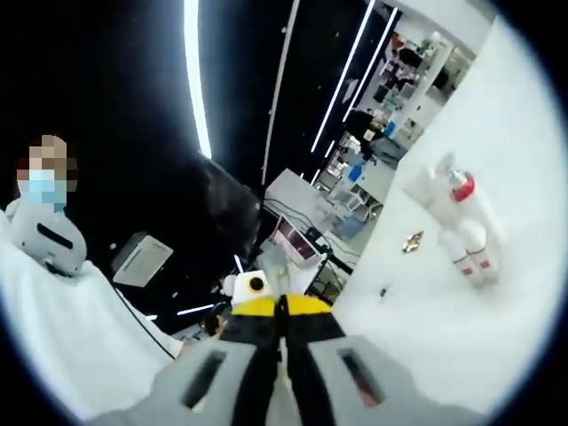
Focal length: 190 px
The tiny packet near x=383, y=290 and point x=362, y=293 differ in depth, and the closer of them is the tiny packet near x=383, y=290.
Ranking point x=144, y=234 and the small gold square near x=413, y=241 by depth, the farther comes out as point x=144, y=234.
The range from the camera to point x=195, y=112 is 1.61 meters.
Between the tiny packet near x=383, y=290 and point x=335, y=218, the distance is 3.88 meters.
